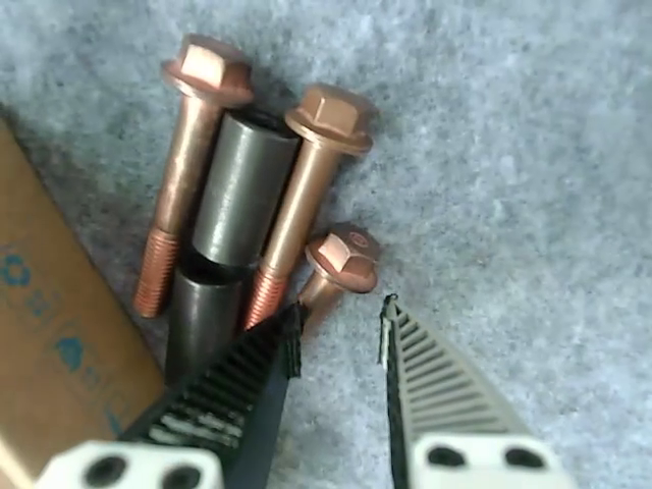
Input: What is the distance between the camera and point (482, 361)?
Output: In camera coordinates, point (482, 361) has a depth of 13.8 centimetres.
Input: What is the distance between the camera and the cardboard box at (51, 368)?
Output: In camera coordinates, the cardboard box at (51, 368) has a depth of 10.2 centimetres.
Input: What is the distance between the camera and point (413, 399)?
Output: In camera coordinates, point (413, 399) has a depth of 9.1 centimetres.
